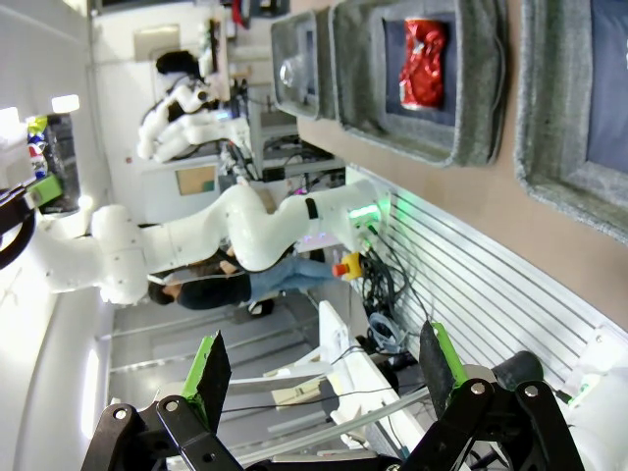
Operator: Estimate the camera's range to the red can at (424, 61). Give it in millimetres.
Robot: 404 mm
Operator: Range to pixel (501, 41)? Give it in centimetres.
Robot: 30.6 cm
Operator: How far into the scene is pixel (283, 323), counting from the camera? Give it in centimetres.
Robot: 438.9 cm
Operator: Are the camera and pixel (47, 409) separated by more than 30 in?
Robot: yep
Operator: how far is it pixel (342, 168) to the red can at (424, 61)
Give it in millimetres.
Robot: 2233 mm
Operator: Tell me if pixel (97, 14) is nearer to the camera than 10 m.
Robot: yep
